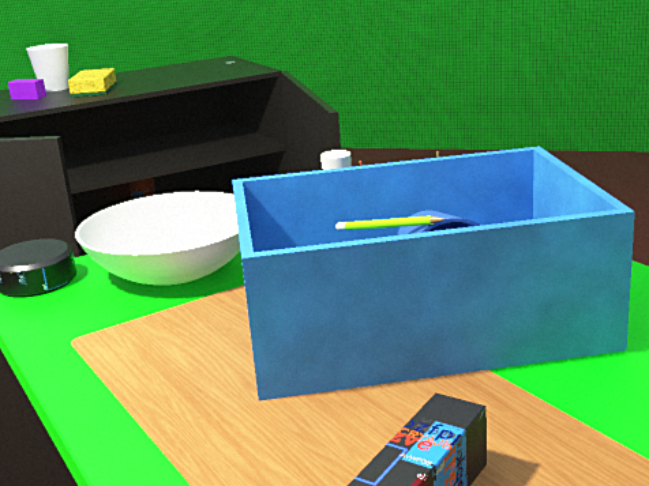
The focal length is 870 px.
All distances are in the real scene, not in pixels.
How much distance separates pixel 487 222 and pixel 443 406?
33.1 centimetres

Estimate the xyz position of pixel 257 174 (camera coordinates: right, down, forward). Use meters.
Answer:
(-0.157, -0.159, 2.019)

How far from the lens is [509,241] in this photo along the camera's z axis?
0.65 meters

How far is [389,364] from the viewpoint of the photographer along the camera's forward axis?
2.218ft

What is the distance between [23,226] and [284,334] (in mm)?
909

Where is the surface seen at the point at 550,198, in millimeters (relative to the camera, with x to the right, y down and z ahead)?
(211, -42, 806)

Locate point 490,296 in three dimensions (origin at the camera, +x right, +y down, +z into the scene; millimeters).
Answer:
(128, 41, 667)

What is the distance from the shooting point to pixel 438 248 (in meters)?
0.65

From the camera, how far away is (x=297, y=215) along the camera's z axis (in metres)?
0.82

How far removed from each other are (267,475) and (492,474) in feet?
0.49

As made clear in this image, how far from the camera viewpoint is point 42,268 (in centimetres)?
88.8

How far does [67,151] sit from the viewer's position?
1.90 meters

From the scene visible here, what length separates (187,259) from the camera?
84.3 centimetres

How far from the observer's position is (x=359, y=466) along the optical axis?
58.5 cm

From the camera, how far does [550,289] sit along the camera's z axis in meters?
0.67
